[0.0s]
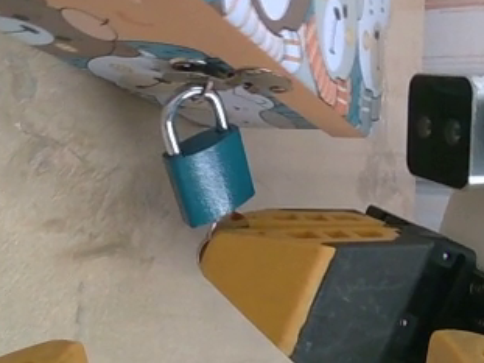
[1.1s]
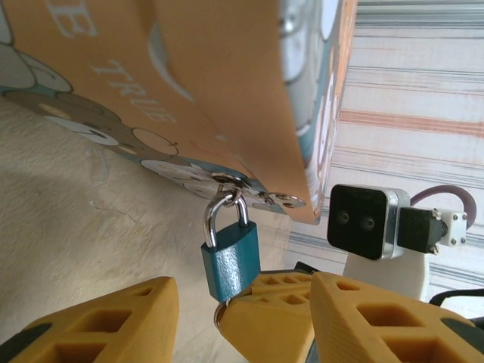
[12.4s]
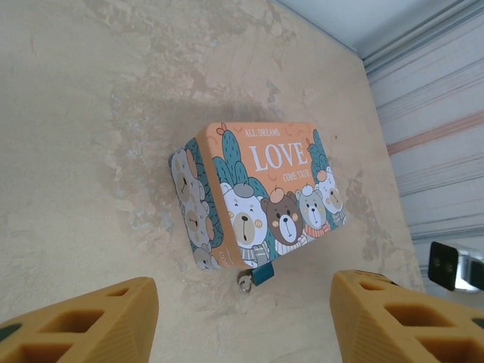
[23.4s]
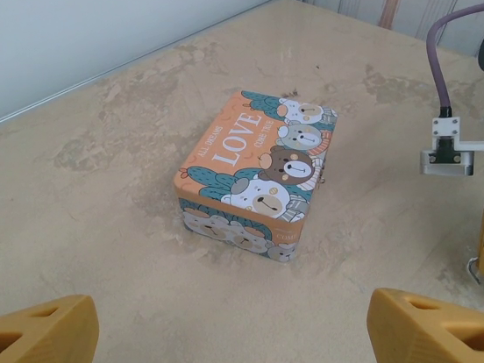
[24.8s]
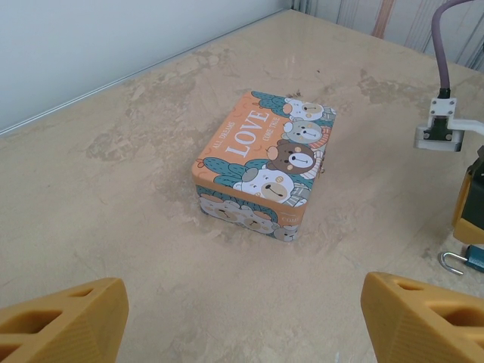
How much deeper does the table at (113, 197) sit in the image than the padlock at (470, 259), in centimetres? about 7.8cm
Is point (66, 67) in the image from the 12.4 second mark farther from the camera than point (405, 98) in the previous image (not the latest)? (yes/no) no
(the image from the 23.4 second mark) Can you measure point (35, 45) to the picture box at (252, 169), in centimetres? about 46.0cm
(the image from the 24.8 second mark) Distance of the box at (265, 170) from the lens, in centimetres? about 31.9cm
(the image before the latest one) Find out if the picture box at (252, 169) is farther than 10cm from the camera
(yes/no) yes
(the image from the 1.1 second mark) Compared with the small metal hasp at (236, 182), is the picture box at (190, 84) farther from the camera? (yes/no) no
